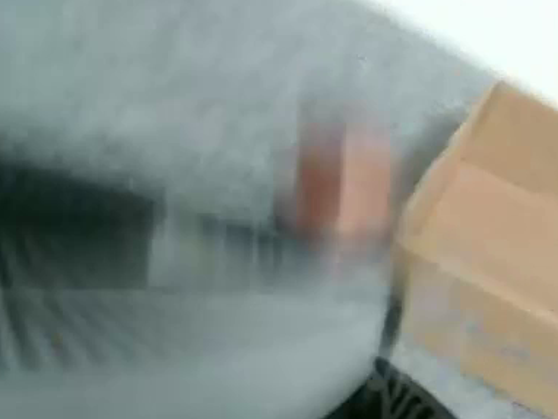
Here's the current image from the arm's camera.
The nearer to the camera, of the spot at 403,156 and the spot at 491,355, is the spot at 491,355.
The range from the camera to the spot at 268,67 is 0.42 metres.
From the lens, the spot at 506,143 is about 0.36 metres away.
Comparing how far the spot at 456,154 and the spot at 409,152 are from the camera, the farther is the spot at 409,152.
The spot at 300,98 lies at roughly 0.40 metres from the camera.
